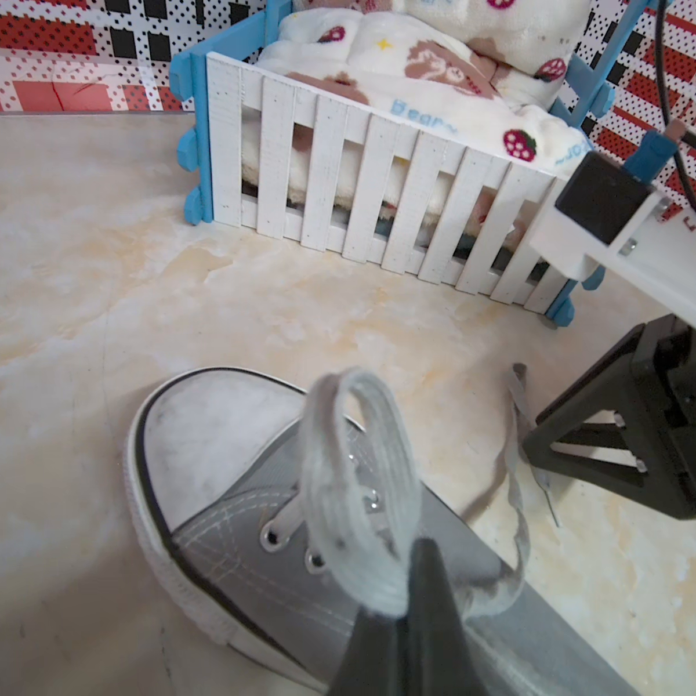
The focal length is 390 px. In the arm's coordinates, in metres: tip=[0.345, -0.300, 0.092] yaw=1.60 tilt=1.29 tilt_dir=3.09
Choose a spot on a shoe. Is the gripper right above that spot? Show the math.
Shoe: at (259, 542)
Spot straight below the gripper: (345, 645)
Offset right in the image: about -0.038 m
Offset up in the image: about 0.017 m
Image right, in the arm's axes = (cos(yaw), sin(yaw)) = (cos(1.60), sin(1.60)) = (-0.029, 1.000)
Image up, in the arm's axes = (-sin(yaw), cos(yaw)) = (-1.000, -0.029)
Move = offset right * image right + offset up * image up = -0.038 * (-0.029, 1.000) + 0.017 * (-1.000, -0.029) = (-0.016, -0.038) m
Target = tip + move = (0.345, -0.300) + (-0.016, -0.038) = (0.329, -0.338) m
Length of the move = sqrt((-0.016)^2 + (-0.038)^2) = 0.041 m
Lined up (within 0.02 m)? 0.041 >= 0.02, so no
